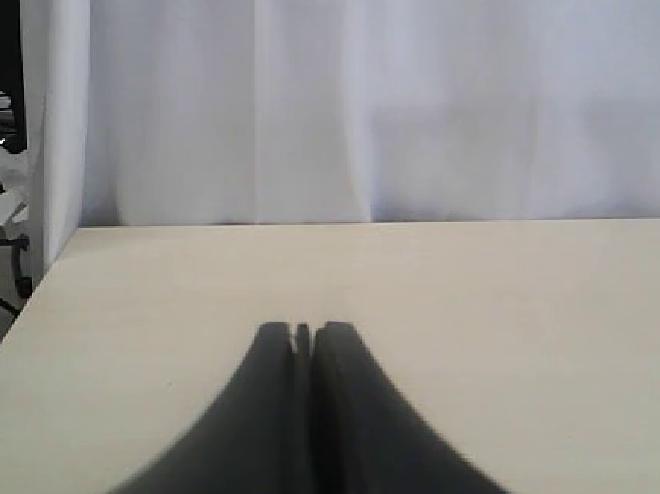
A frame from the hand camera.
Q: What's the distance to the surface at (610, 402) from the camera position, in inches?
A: About 17.9 inches from the camera.
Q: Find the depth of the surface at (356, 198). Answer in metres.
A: I'd estimate 0.686 metres.
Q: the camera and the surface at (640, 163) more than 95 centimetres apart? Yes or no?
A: No
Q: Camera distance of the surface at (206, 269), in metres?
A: Maybe 0.627 metres.
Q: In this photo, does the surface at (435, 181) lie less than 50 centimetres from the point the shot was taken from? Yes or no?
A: No
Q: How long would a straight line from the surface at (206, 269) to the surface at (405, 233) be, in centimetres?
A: It's about 18.1 centimetres.
